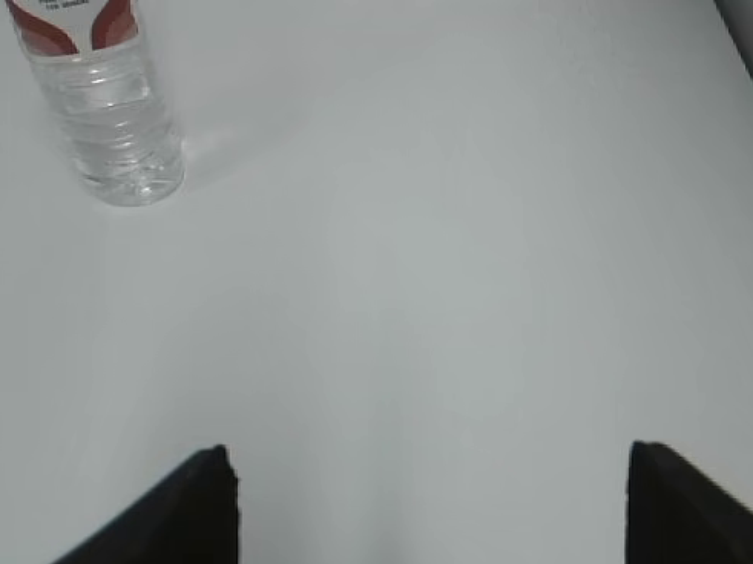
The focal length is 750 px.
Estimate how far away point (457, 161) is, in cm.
49.7
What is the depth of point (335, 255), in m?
0.445
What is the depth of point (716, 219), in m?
0.481
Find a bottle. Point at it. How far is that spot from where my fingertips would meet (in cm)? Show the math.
Where the fingertips would meet: pixel (430, 497), depth ≈ 12.1 cm
Bottle: pixel (85, 46), depth ≈ 37.4 cm
Forward = object depth - fingertip depth = 37.4 - 12.1 = 25.3 cm
Right of the fingertips ≈ -17.3 cm
Down from the fingertips ≈ -17.0 cm
Straight-line distance = sqrt(forward^2 + right^2 + down^2) = sqrt(25.3^2 + (-17.3)^2 + (-17.0)^2) = 35.0 cm
